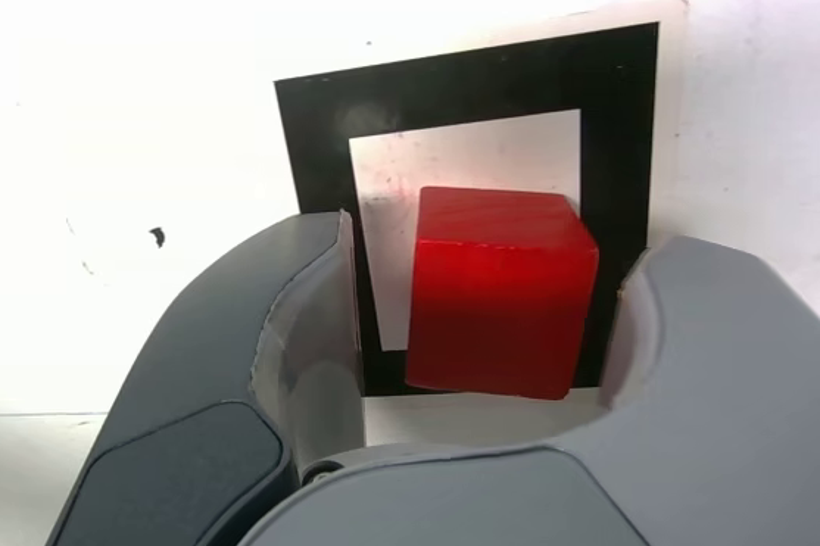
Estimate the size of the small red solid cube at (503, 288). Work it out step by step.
Real size ≈ 5.3 cm
Endpoints: (494, 391), (512, 192)
Apparent size = √((512 - 494)² + (391 - 192)²) = 200 px
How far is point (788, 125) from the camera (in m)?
0.143
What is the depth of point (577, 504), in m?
0.056
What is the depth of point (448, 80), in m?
0.151
